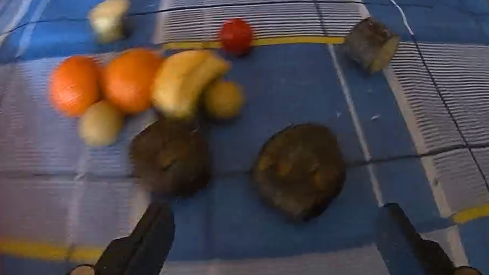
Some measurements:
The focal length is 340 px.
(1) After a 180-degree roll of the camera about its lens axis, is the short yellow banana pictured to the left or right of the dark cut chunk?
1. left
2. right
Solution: 2
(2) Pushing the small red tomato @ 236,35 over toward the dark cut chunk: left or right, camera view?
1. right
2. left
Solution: 1
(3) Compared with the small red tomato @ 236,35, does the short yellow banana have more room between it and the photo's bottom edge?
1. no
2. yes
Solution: 1
